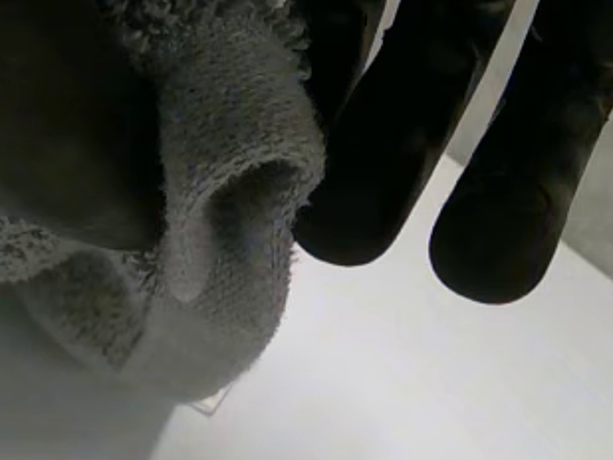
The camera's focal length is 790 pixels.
Measure the spot at pixel 373,300 to the spot at pixel 225,421, straight line.
(A) 16.8 cm
(B) 5.4 cm
(C) 9.5 cm
A
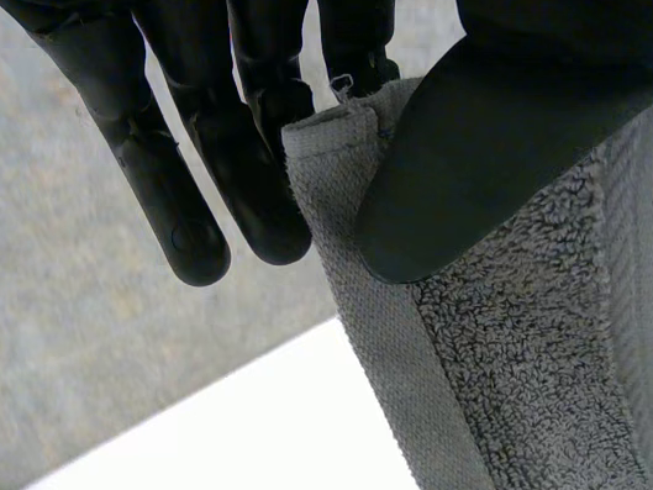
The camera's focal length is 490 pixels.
Measure the spot at pixel 158,342 to the spot at pixel 53,310, straight line.
(A) 7.5 cm
(B) 12.9 cm
(C) 38.1 cm
(D) 22.2 cm
B
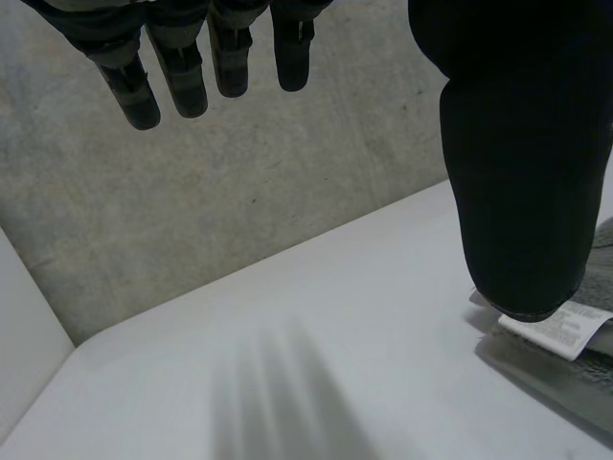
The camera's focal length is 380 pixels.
Measure the spot at pixel 323,88 to the spot at pixel 280,432, straight line.
(A) 53.2 cm
(B) 110.0 cm
A
